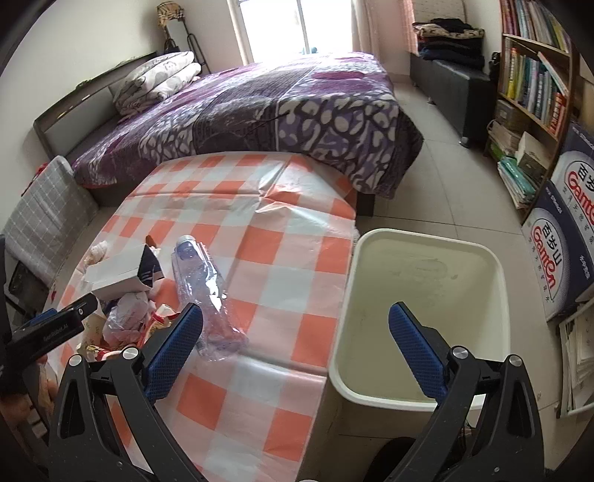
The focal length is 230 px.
How far away from the viewer does the point at x=132, y=209 sit? Reply in plain English.
I'd say 17.6 in.

Of the two, the point at x=166, y=267 and the point at x=224, y=336, which one is farther back? Reply in plain English.
The point at x=166, y=267 is deeper.

Judging from the image, how far is the point at x=132, y=209 from the point at x=353, y=433? Reply in plain English.
approx 27.7 in

